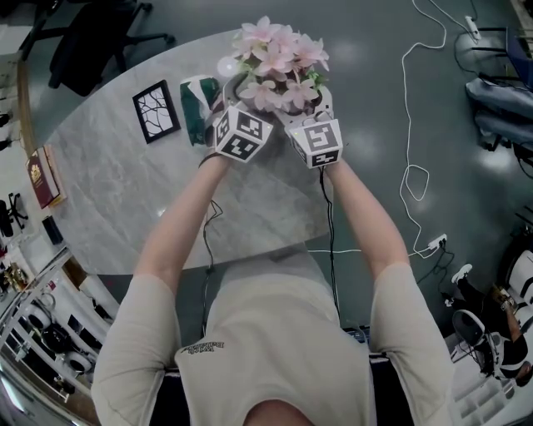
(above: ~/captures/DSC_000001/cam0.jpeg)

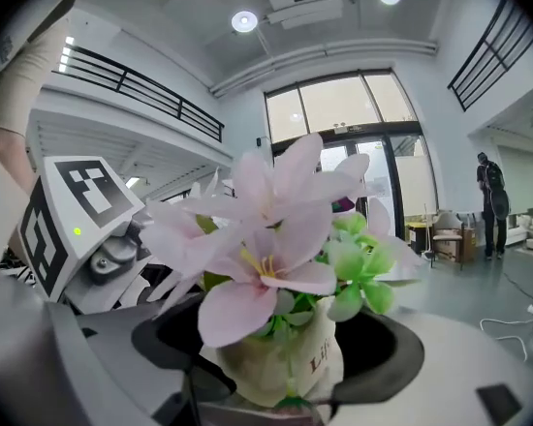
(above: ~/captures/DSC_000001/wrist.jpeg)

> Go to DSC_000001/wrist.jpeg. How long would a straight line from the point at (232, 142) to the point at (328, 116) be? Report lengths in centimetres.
roughly 234 cm
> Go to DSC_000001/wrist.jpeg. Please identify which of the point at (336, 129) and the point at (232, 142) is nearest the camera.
the point at (336, 129)
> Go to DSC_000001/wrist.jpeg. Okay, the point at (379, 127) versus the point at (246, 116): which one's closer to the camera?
the point at (379, 127)
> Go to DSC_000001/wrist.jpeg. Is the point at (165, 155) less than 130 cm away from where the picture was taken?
no
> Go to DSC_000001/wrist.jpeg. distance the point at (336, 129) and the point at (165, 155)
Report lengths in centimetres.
roughly 352 cm
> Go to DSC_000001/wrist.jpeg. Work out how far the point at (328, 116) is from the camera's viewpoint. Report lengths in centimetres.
roughly 277 cm
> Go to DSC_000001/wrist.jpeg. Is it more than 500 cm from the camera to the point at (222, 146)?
no
